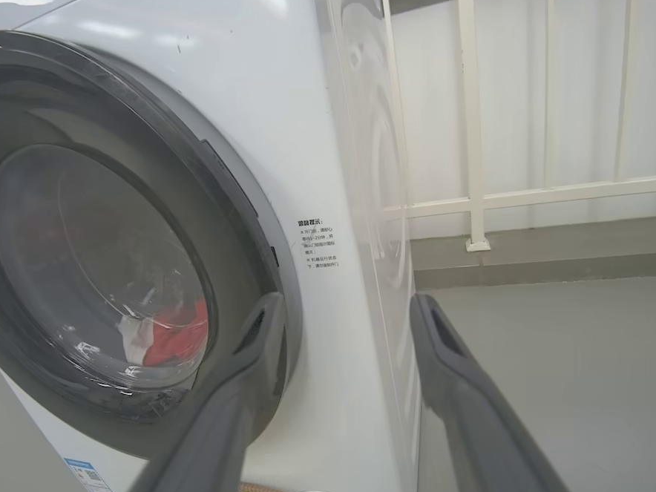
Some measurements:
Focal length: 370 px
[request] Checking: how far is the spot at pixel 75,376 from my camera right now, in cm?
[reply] 47.0 centimeters
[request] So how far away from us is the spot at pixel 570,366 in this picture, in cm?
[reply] 74.6 centimeters
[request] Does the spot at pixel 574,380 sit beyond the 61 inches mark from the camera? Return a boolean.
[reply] false
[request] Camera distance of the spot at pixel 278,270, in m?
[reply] 0.310 meters
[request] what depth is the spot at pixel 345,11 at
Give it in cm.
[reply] 32.2 centimeters
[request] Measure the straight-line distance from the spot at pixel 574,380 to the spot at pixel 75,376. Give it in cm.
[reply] 87.7 centimeters
